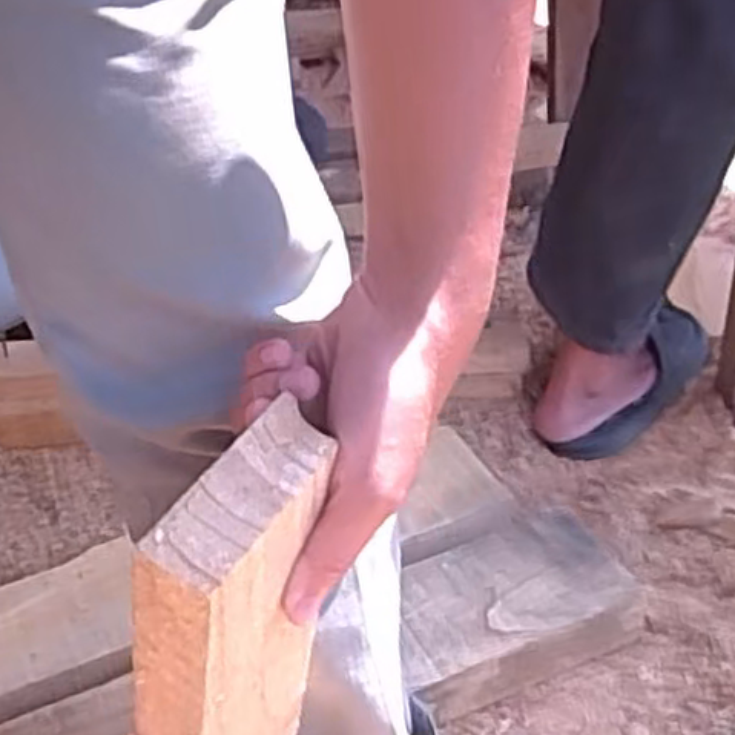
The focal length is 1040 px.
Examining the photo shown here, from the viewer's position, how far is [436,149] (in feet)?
1.216

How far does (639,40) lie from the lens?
82.2 cm

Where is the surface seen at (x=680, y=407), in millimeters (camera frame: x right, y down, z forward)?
(333, 43, 1110)

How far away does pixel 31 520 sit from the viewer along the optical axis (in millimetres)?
1022

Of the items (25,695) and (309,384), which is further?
(25,695)

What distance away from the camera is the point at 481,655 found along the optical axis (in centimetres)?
78.2

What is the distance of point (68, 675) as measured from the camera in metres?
0.799

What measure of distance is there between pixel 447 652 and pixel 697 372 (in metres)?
0.514

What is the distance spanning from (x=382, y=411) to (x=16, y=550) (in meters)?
0.722

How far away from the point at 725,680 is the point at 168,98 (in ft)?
2.069

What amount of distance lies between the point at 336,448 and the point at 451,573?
0.505 meters

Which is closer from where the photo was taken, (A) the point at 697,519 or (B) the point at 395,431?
(B) the point at 395,431

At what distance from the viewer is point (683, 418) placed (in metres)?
1.097

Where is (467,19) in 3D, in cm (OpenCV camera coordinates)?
(3.3, -11.7, 35.0)

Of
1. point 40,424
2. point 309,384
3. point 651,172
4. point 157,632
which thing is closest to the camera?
point 157,632

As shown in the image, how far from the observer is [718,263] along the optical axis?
1504 millimetres

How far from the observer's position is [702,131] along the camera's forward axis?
864 millimetres

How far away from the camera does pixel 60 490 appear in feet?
3.445

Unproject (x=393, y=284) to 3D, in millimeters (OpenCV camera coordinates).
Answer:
(10, -31, 389)

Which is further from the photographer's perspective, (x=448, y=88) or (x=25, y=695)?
(x=25, y=695)

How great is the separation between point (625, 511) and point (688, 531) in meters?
0.062

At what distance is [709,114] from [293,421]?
0.606 meters

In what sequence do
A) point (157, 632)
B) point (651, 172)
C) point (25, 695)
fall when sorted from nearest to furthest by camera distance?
1. point (157, 632)
2. point (25, 695)
3. point (651, 172)
